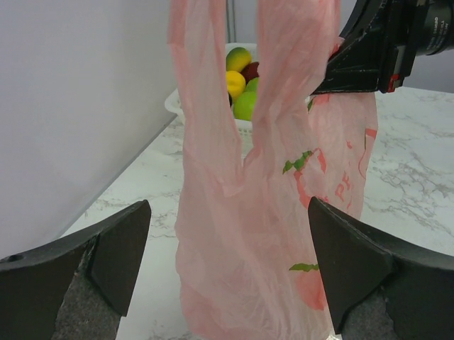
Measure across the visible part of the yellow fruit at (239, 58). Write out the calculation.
Real span ≈ 6.4 cm
Endpoints: (239, 47), (239, 71)
Span in the image = 71 - 47 = 24 px
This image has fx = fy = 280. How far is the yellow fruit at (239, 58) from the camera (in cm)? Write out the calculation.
Distance = focal length · real span / span in the image = 280 · 6.4 / 24 = 74.7 cm
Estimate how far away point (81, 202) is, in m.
0.523
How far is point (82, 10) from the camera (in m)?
0.436
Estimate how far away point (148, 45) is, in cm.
59.0
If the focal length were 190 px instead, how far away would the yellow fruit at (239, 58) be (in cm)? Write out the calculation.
Distance = focal length · real span / span in the image = 190 · 6.4 / 24 = 50.7 cm
